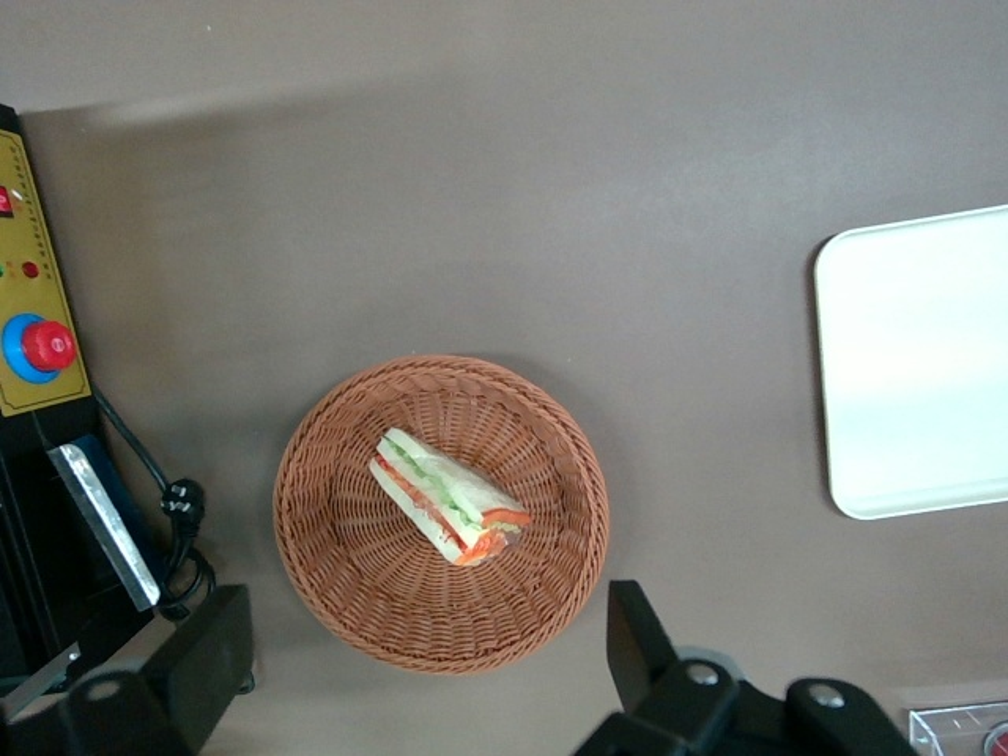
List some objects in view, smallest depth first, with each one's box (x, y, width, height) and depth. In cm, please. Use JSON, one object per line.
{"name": "sandwich", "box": [369, 428, 162, 137], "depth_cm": 48.0}
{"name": "black yellow control box", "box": [0, 106, 90, 311], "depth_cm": 49.5}
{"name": "white tray", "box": [814, 206, 194, 314], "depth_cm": 54.1}
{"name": "brown wicker basket", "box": [274, 356, 334, 318], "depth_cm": 57.9}

